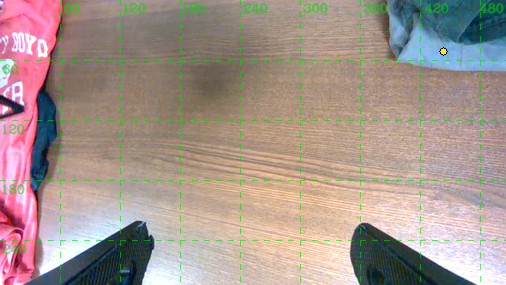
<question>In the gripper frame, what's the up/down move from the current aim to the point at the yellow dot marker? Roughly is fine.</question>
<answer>Up by 2 inches.</answer>
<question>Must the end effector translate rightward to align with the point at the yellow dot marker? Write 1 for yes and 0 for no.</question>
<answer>1</answer>
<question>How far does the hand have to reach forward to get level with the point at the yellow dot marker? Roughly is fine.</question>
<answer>About 9 inches.</answer>
